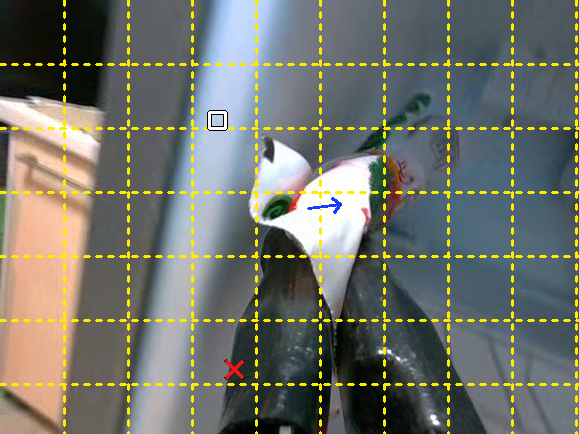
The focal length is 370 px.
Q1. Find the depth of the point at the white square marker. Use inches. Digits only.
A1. 3.3

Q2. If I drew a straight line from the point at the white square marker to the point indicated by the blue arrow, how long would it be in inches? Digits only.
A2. 1.3

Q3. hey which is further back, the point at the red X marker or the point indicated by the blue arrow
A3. point indicated by the blue arrow

